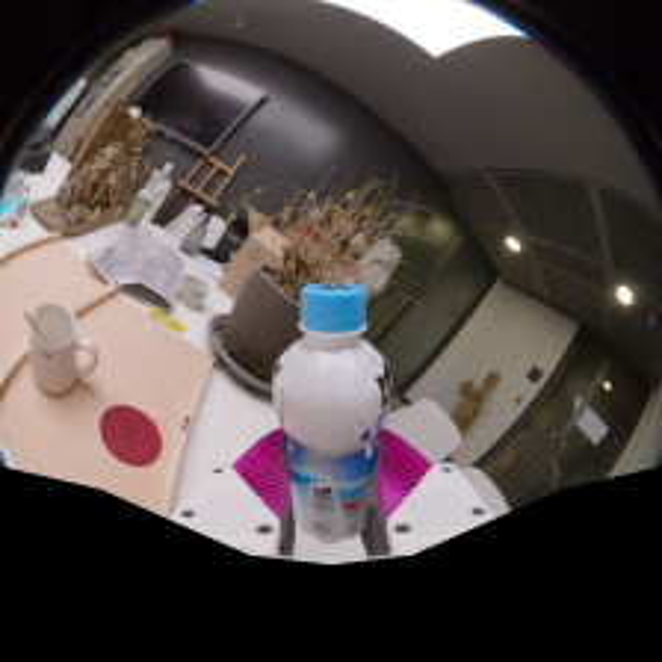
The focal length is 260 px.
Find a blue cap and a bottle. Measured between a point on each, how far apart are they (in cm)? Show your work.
Blue cap: at (335, 305), depth ~ 9.5 cm
Bottle: at (332, 415), depth ~ 9.4 cm
Offset across the image ~ 4.1 cm
Depth offset = 9.5 - 9.4 = 0.1 cm
Total distance = sqrt(offset across the image**2 + depth offset**2) = sqrt(4.1**2 + 0.1**2) = 4.1 cm
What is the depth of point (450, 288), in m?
3.456
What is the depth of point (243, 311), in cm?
50.0
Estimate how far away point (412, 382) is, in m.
4.074
